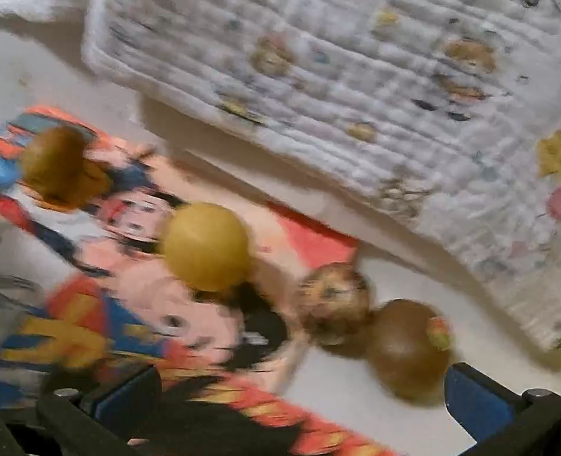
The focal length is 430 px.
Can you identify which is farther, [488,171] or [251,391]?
[488,171]

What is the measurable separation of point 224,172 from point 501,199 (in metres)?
0.218

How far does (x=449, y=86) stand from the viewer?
245 mm

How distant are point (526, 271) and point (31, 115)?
0.471m

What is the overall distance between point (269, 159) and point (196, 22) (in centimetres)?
11.3

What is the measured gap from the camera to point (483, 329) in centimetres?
31.1

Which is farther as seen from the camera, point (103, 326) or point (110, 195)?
point (110, 195)

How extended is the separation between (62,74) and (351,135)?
31.7cm

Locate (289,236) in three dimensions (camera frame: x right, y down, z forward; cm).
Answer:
(0.7, 0.6, 34.6)

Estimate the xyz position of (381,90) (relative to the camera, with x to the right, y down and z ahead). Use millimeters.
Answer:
(63, -88, 265)

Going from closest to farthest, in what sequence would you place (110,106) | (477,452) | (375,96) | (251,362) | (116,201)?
1. (477,452)
2. (251,362)
3. (375,96)
4. (116,201)
5. (110,106)

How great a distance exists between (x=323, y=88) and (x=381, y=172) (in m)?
0.067

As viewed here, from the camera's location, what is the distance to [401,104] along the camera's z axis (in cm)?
26.3

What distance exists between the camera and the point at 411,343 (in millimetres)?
236

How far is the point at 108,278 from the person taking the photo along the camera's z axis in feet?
0.863

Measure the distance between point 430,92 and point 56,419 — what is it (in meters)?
0.256

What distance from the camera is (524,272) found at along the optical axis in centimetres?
25.9

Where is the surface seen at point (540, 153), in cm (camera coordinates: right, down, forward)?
(15.6, -4.8, 23.1)

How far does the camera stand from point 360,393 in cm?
24.6

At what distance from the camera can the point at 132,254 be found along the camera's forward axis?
292 mm

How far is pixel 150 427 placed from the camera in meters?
0.190

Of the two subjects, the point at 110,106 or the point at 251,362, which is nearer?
the point at 251,362

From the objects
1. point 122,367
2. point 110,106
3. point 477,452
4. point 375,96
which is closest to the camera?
point 477,452
